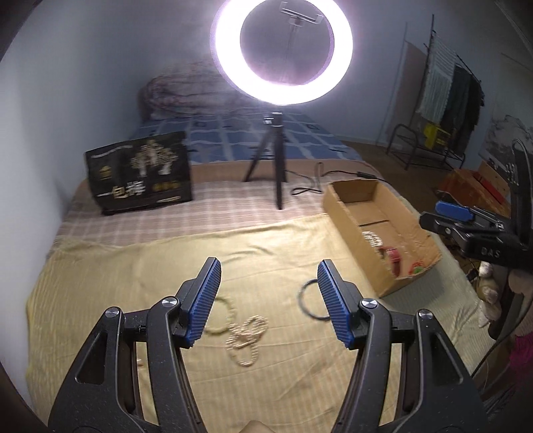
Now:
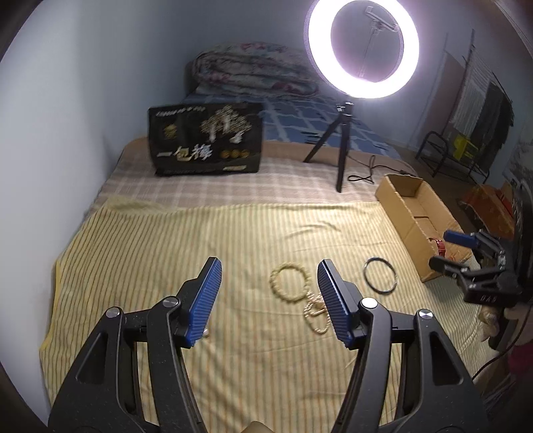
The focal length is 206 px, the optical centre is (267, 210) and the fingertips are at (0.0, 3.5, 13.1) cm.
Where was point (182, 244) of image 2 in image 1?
[118, 281]
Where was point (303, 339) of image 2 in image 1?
[227, 371]
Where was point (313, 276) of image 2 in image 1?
[238, 306]
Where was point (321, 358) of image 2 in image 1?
[249, 389]
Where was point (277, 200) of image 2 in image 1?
[207, 228]
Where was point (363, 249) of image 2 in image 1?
[300, 271]
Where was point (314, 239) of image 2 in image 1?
[242, 267]
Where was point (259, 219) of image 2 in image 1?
[187, 251]
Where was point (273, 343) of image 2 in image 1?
[198, 374]
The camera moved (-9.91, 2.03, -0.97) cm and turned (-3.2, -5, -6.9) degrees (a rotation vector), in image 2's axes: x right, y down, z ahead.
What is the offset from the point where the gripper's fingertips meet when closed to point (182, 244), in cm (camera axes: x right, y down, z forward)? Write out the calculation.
In image 1: (118, 281)
Lens distortion: too large to triangulate
Estimated depth ≈ 28.6 cm
Right of the camera ≈ -12.7 cm
Down from the camera ≈ 5.0 cm
From the fingertips = (right, down, depth) - fingertips = (-12.7, 5.0, 28.6) - (0.0, 3.5, 13.1) = (-12.7, 1.5, 15.5) cm
Between the fingers? no
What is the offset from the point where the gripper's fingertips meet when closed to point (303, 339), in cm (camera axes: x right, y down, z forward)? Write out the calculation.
In image 1: (227, 371)
Lens distortion: too large to triangulate
Estimated depth ≈ 21.7 cm
Right of the camera ≈ 4.5 cm
Down from the camera ≈ 16.0 cm
From the fingertips = (right, down, depth) - fingertips = (4.5, 16.0, 21.7) - (0.0, 3.5, 13.1) = (4.5, 12.5, 8.6) cm
Between the fingers? no
